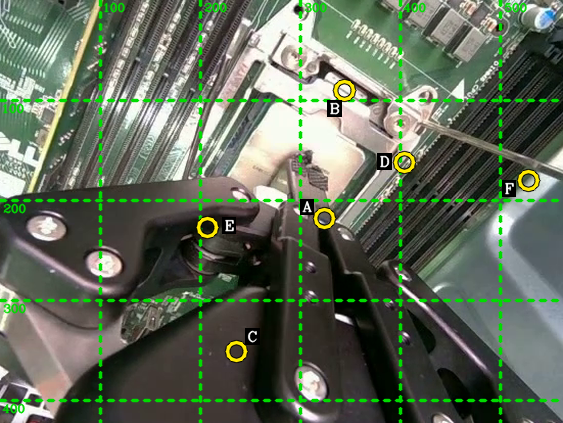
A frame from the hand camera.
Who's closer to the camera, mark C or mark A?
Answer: mark C
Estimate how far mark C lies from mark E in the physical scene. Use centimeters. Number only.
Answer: 4.2
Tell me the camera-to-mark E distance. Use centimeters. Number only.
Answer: 10.7
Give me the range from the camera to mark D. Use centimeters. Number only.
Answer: 16.5
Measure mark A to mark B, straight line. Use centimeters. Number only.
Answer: 4.6
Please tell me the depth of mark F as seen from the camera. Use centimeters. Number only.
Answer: 17.4
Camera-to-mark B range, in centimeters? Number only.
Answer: 14.2
